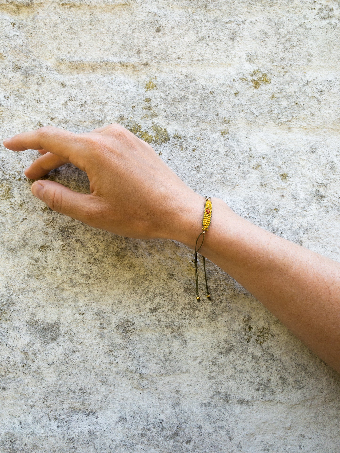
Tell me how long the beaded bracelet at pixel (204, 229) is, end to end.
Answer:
9.0 centimeters.
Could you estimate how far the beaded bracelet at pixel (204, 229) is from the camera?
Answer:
32.1 centimeters.
